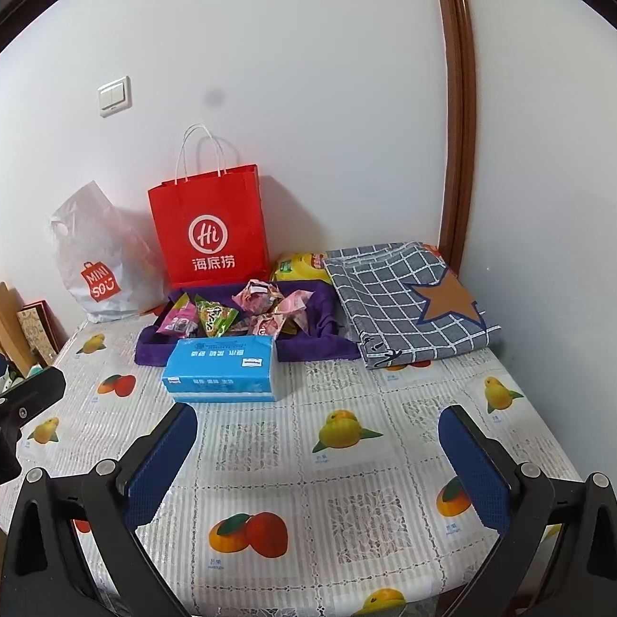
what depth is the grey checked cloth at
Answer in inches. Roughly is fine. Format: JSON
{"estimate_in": 24}
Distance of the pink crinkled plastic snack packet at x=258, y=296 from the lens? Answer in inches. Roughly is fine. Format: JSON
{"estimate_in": 19}
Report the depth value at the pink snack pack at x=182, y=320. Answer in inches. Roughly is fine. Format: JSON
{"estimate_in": 18}
